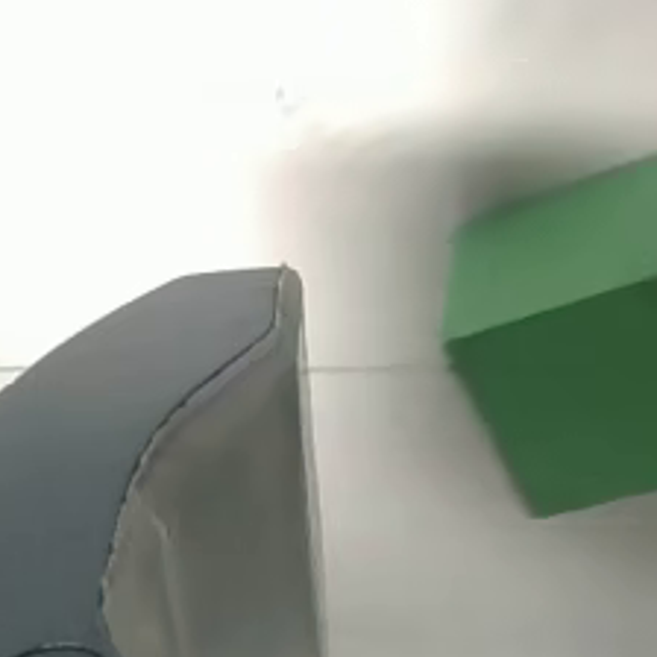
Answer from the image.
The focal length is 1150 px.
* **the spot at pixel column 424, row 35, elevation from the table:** 0.0 centimeters
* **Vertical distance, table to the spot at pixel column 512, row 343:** 4.1 centimeters
